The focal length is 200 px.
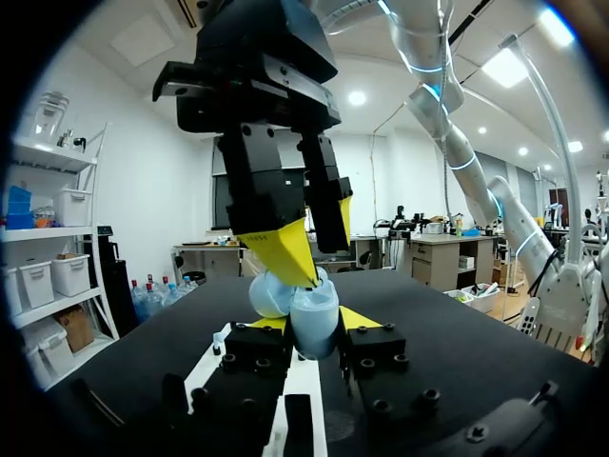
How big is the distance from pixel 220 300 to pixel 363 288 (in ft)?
1.251

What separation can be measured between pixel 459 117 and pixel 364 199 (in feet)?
6.475

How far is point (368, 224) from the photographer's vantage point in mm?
2920

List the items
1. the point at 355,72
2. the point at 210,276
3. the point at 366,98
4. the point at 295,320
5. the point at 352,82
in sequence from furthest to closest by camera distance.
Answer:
the point at 210,276 > the point at 366,98 > the point at 352,82 > the point at 355,72 > the point at 295,320

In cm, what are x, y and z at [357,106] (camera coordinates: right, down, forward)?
(56.6, -164.7, 219.9)

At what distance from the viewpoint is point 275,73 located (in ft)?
0.206

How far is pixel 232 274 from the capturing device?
2681 millimetres

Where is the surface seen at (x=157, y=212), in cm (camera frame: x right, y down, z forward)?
(-188.8, -23.8, 187.3)

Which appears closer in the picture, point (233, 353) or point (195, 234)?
point (233, 353)

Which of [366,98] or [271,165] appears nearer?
[271,165]

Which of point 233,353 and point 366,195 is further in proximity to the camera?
point 366,195

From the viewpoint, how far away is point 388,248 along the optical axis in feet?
7.890

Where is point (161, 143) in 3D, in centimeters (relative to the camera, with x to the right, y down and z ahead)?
(-193.4, -113.1, 180.5)

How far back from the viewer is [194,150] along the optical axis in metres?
2.627

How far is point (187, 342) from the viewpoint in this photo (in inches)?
9.57

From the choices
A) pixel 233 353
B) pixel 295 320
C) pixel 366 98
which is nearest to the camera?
pixel 233 353

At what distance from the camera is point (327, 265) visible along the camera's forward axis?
2.529 metres

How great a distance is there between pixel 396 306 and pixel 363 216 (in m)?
2.631

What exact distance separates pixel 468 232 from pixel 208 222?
3.657 metres

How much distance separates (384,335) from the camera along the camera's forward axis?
0.076m

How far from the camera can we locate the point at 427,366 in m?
0.181

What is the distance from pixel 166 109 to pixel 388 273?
9.222 ft

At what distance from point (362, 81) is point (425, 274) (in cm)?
209.5
